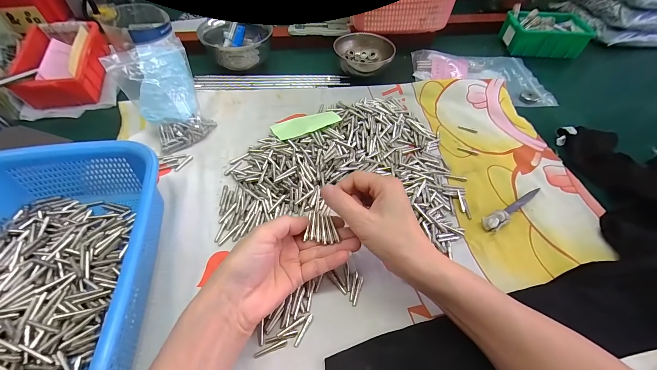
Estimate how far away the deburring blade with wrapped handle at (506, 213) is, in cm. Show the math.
Edges: (482, 223), (540, 189)
Real size ≈ 8.3 cm
Size in the image = √((540 − 482)² + (223 − 189)²) = 67 px
Focal length ≈ 280 px
Distance from the camera = focal length × real size / size in the image = 280 × 8.3 / 67 = 34.7 cm
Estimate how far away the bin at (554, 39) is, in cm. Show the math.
Edges: (498, 32), (594, 36)
Real size ≈ 19.9 cm
Size in the image = √((594 − 498)² + (36 − 32)²) = 96 px
Distance from the camera = focal length × real size / size in the image = 280 × 19.9 / 96 = 58.0 cm
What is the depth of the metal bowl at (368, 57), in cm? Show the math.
Edges: (334, 51), (396, 51)
Real size ≈ 11.4 cm
Size in the image = 396 − 334 = 62 px
Distance from the camera = focal length × real size / size in the image = 280 × 11.4 / 62 = 51.5 cm
